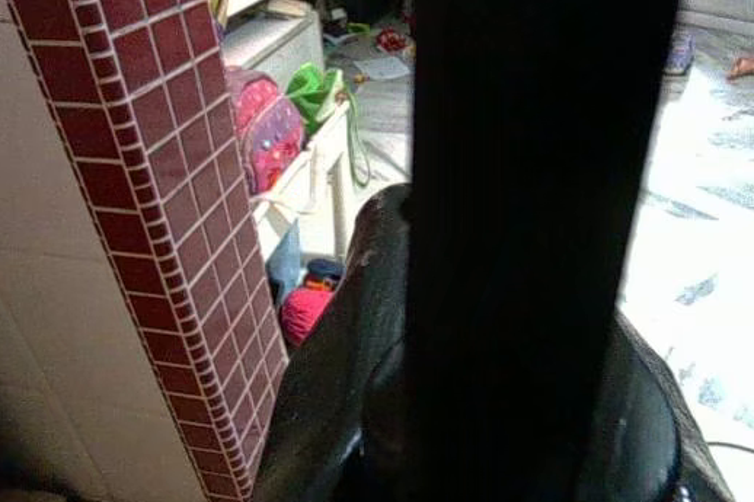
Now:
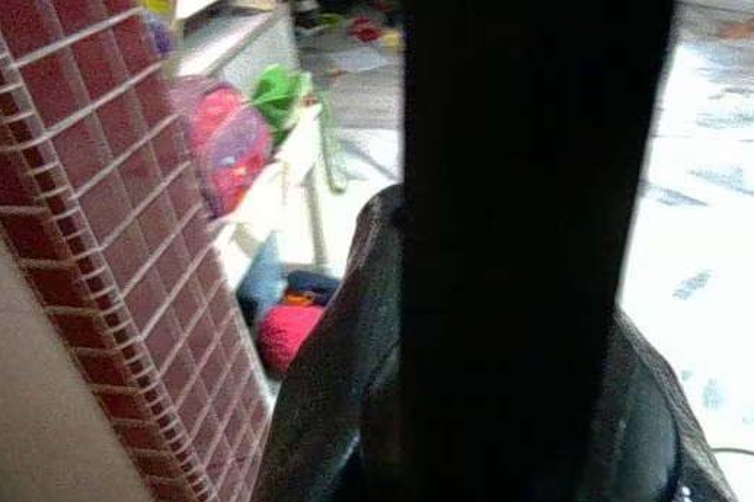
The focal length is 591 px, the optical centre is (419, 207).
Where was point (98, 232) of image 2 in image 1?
[161, 186]
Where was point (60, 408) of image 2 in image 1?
[109, 351]
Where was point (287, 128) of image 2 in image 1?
[318, 121]
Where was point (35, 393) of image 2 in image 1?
[88, 336]
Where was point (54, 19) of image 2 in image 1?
[141, 1]
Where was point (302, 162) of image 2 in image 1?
[329, 154]
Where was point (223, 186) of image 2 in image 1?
[260, 167]
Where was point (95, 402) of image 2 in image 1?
[141, 346]
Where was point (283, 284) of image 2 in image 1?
[303, 271]
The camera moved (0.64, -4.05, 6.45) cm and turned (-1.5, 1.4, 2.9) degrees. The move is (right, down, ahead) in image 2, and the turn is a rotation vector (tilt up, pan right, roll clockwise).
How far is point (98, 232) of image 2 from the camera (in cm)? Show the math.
Match in image 1: (161, 186)
Lens distortion: small
Without the rotation = (161, 186) rotated by (1.5, -1.4, -2.9) degrees = (142, 184)
Disparity in y = 184 − 232 = -48 px
Pixels from centre = 184 − 207 = -23 px
Depth = (focal length × move down − pixels from centre × move ahead) ÷ disparity = (591 × (-4.05) − (-23) × 6.45) ÷ (-48) = (-2393.55 − (-148.35)) ÷ (-48) = -2245.2 ÷ (-48) = 46.8 cm
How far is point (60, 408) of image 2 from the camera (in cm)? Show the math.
Match in image 1: (109, 351)
Lens distortion: small
Without the rotation = (109, 351) rotated by (1.5, -1.4, -2.9) degrees = (100, 352)
Disparity in y = 352 − 408 = -56 px
Pixels from centre = 352 − 207 = 145 px
Depth = (focal length × move down − pixels from centre × move ahead) ÷ disparity = (591 × (-4.05) − 145 × 6.45) ÷ (-56) = (-2393.55 − 935.25) ÷ (-56) = -3328.8 ÷ (-56) = 59.4 cm
